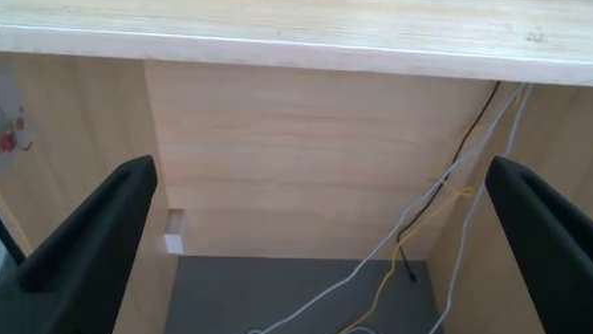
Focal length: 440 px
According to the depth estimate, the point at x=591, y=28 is 36.0 centimetres from the camera.
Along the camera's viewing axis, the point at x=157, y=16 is 30.6 centimetres out.
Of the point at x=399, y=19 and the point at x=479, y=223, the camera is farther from the point at x=479, y=223.
